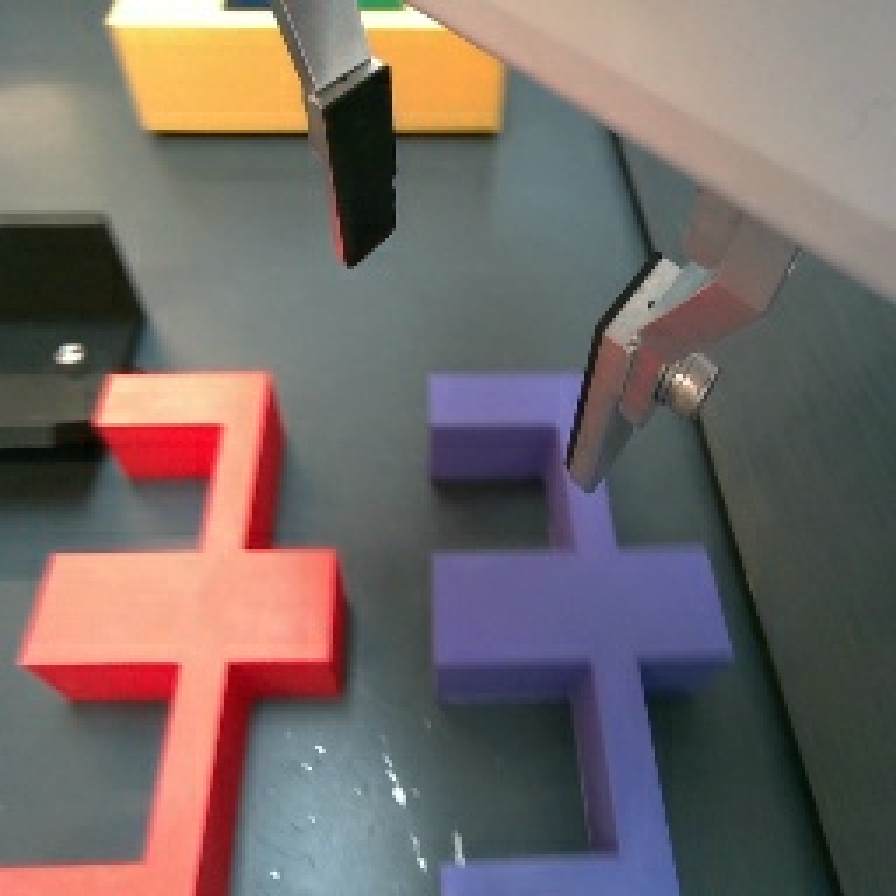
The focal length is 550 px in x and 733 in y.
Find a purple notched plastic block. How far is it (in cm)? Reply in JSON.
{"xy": [589, 624], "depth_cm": 18.5}
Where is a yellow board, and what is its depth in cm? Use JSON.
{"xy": [194, 68], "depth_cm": 32.7}
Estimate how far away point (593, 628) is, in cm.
18.4
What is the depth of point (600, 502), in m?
0.20
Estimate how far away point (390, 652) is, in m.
0.21
